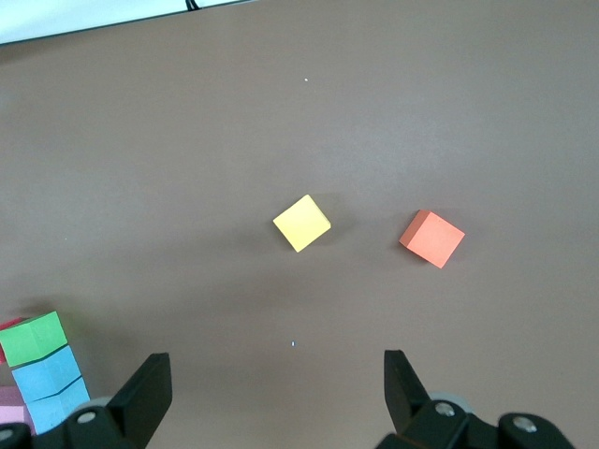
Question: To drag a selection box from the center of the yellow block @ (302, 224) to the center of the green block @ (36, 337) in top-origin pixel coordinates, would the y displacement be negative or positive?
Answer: Positive

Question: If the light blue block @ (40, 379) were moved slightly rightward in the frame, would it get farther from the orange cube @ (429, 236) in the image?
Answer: No

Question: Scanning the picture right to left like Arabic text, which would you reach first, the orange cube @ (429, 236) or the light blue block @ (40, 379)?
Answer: The orange cube

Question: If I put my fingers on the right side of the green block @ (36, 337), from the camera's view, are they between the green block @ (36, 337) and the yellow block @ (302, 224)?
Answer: Yes

